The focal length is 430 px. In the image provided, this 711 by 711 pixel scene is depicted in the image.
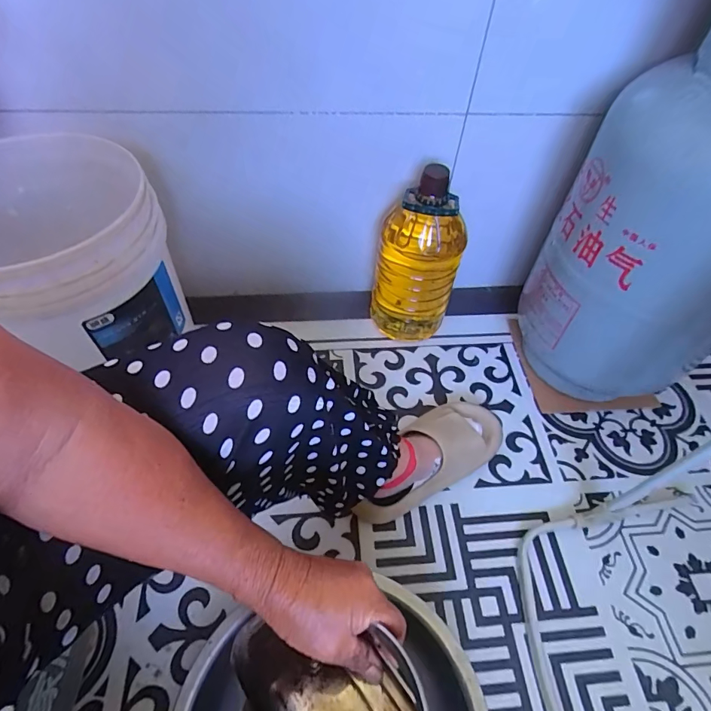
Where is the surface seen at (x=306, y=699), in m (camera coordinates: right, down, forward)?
(-0.037, 0.258, 0.326)

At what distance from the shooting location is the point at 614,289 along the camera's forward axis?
1.988 feet

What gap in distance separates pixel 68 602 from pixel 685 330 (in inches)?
30.66

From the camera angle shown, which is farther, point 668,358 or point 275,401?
point 668,358

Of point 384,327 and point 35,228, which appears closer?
point 35,228

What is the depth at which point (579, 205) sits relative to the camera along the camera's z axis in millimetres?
635

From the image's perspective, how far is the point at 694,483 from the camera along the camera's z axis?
29.70 inches

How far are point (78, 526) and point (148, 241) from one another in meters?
0.421

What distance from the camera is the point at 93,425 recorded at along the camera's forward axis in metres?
0.274

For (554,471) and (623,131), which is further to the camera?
(554,471)

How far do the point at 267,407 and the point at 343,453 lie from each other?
179 mm

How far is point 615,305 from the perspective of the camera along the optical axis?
2.045 ft

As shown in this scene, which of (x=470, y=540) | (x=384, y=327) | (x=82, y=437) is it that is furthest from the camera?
(x=384, y=327)

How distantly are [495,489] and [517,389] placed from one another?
0.217 metres

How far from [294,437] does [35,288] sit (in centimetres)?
37.9

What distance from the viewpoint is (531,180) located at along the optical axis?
83.0 centimetres

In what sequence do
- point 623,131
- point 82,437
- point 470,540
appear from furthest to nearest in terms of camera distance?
1. point 470,540
2. point 623,131
3. point 82,437

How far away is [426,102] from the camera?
65.3 cm

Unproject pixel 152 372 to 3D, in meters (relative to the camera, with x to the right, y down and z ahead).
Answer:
(-0.163, 0.014, 0.349)

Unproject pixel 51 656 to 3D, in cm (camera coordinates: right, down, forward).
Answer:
(-25.0, 24.7, 35.6)

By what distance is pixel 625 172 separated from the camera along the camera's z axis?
0.547m

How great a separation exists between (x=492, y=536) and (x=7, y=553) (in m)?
0.626

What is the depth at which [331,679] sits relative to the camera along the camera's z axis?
1.099ft
